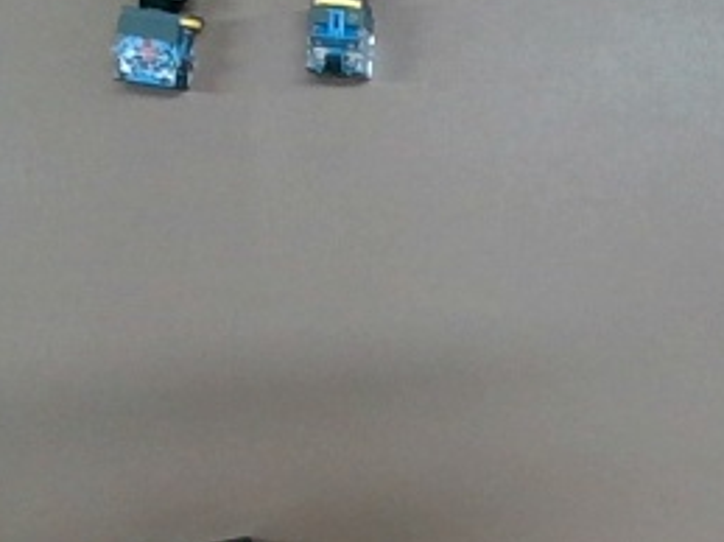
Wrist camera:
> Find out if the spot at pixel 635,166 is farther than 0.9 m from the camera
no
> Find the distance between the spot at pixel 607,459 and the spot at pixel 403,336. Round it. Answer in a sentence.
It comes to 0.14 m.
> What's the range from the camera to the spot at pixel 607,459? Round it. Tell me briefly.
Estimated at 0.60 m.
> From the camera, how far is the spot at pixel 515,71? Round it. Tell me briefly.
0.59 m from the camera.
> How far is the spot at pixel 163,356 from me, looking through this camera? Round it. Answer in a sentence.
The depth is 0.64 m.
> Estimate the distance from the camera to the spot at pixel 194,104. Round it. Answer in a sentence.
The depth is 0.62 m.
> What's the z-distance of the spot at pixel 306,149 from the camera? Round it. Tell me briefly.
Roughly 0.61 m.
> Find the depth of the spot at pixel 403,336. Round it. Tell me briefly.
0.62 m.
